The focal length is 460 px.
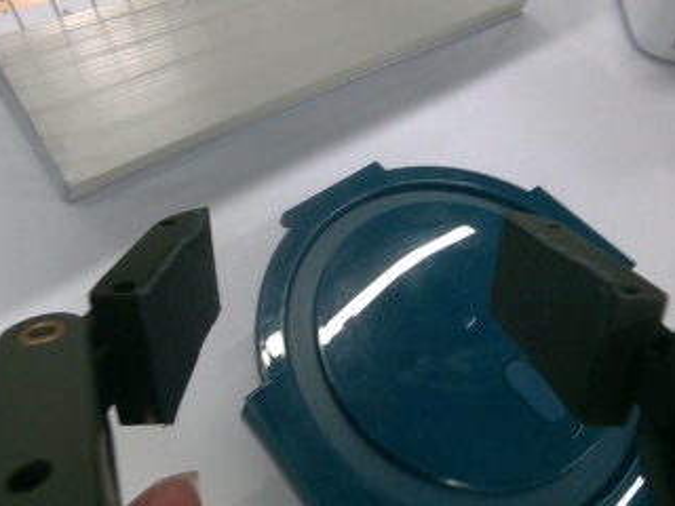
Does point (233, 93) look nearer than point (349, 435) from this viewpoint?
No

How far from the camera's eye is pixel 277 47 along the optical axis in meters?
0.326

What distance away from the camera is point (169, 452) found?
19.0 cm

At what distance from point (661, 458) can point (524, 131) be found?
0.961 ft

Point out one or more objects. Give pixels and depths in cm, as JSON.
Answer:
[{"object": "dark blue clip lid", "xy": [427, 348], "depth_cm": 16.0}]

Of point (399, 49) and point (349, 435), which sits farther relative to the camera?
point (399, 49)

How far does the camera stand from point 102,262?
0.766 ft

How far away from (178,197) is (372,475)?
7.48 inches

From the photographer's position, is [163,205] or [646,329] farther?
[163,205]

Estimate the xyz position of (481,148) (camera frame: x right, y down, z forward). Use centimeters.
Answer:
(9.7, -7.0, 31.0)

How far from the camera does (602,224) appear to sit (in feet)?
0.939

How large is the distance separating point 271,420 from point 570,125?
0.306 m

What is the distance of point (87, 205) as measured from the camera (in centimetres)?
25.1

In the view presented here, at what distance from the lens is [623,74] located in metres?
0.373

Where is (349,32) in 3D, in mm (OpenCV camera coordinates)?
(9, -167, 345)

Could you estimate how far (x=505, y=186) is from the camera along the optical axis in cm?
20.1

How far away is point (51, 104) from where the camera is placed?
275 mm

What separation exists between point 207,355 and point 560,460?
149 mm
